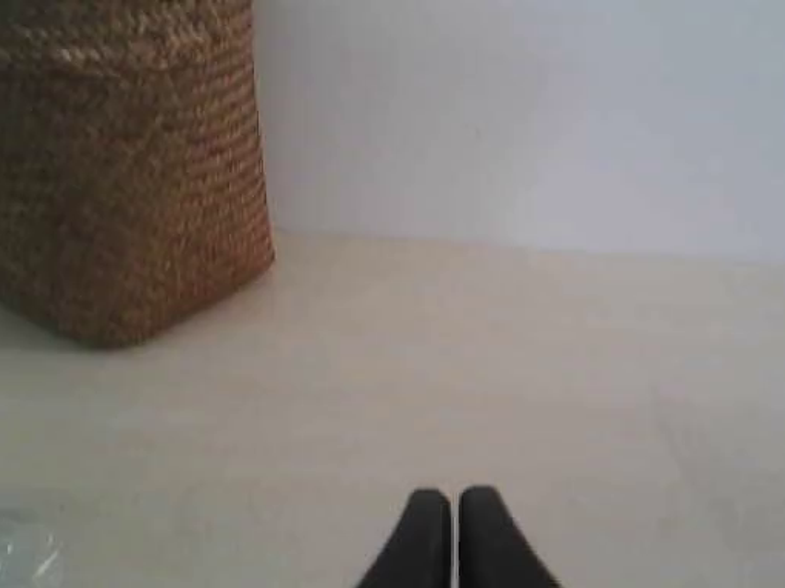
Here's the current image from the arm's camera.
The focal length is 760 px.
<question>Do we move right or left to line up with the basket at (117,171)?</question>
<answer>Left.</answer>
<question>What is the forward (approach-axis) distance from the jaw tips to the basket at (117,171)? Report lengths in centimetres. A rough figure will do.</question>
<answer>35 centimetres.</answer>
